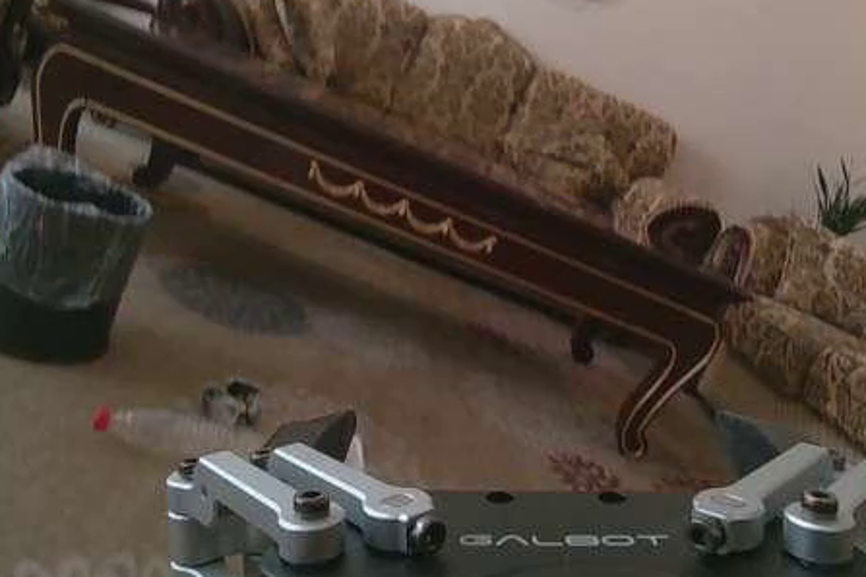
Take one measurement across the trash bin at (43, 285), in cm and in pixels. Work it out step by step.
Real span ≈ 34.2 cm
Edges: (20, 357), (83, 166)
Span in pixels = √((83 − 20)² + (357 − 166)²) = 201 px
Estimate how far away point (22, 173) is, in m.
1.203
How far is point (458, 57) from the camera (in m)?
3.378
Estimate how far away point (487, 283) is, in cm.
287.6
